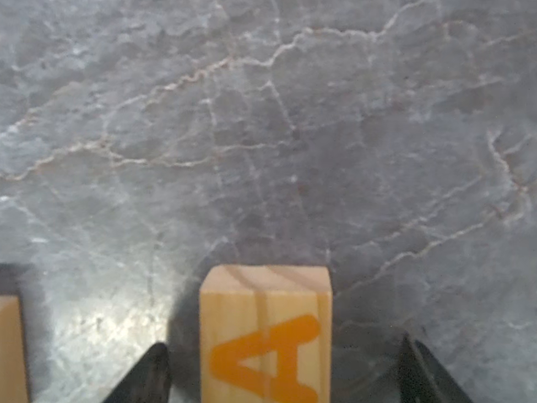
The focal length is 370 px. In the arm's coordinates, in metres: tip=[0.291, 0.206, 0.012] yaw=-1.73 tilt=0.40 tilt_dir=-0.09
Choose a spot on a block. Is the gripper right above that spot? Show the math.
Block: pixel (265, 345)
Spot straight below the gripper: (282, 367)
Gap right in the image: about -0.004 m
Gap up in the image: about 0.014 m
Image right, in the arm's axes = (cos(yaw), sin(yaw)) = (cos(-1.73), sin(-1.73)) = (-0.159, -0.987)
Image up, in the arm's axes = (-sin(yaw), cos(yaw)) = (0.987, -0.159)
Move = gap right * image right + gap up * image up = -0.004 * (-0.159, -0.987) + 0.014 * (0.987, -0.159) = (0.014, 0.002) m
New position = tip + move = (0.291, 0.206) + (0.014, 0.002) = (0.305, 0.208) m
Length of the move = sqrt(0.014^2 + 0.002^2) = 0.014 m
Lined up (within 0.02 m)? 0.014 < 0.02, so yes
